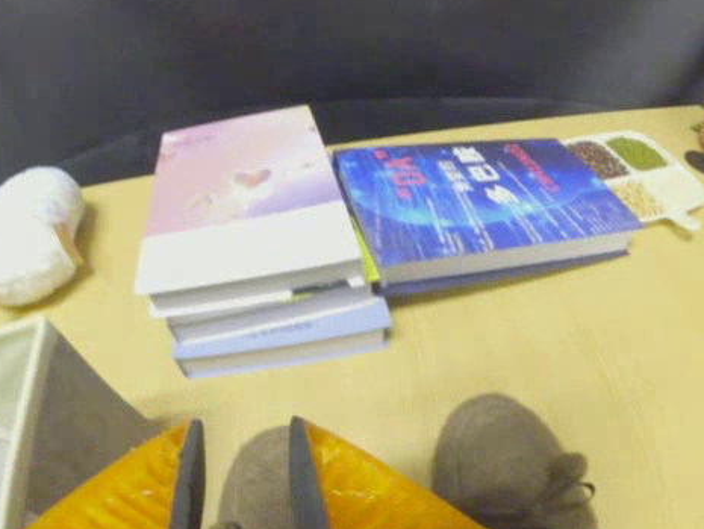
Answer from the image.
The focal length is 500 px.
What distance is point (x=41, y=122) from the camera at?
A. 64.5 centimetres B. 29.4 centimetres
A.
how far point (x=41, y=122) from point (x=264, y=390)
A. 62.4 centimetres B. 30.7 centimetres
A.
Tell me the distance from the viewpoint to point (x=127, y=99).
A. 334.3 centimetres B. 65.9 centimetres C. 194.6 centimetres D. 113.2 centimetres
B.
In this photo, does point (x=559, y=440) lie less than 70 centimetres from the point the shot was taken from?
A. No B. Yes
B.
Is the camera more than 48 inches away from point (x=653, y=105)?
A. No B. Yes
A.
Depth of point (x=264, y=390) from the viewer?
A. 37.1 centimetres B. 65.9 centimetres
A.
